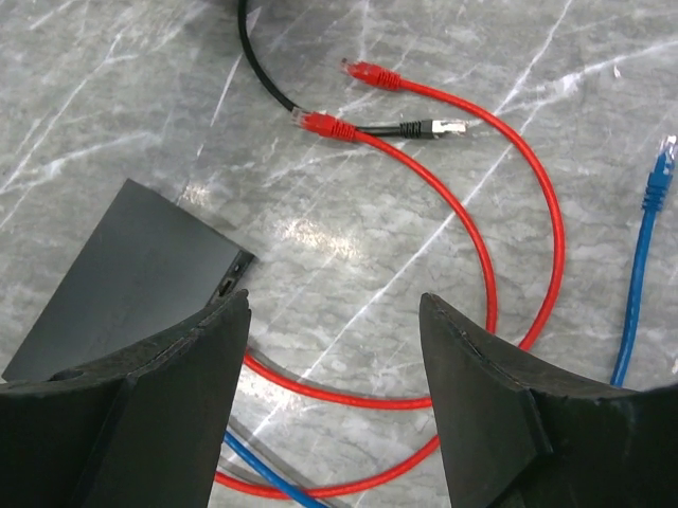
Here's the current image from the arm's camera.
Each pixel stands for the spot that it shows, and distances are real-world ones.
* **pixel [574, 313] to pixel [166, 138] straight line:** 30.8 cm
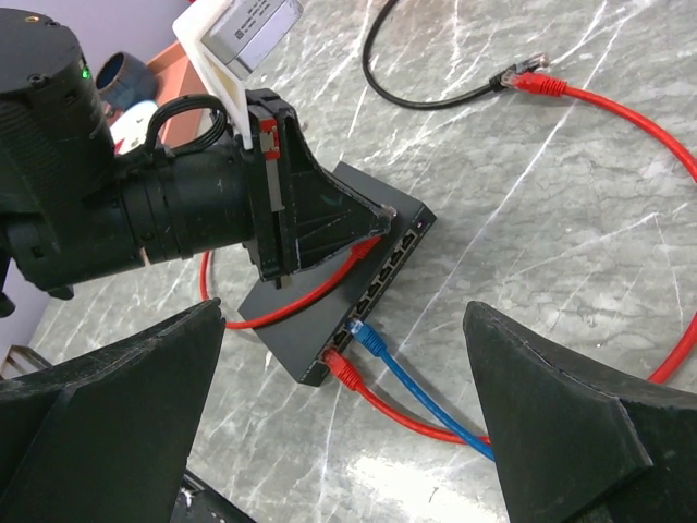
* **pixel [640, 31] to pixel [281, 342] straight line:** 33.8 cm
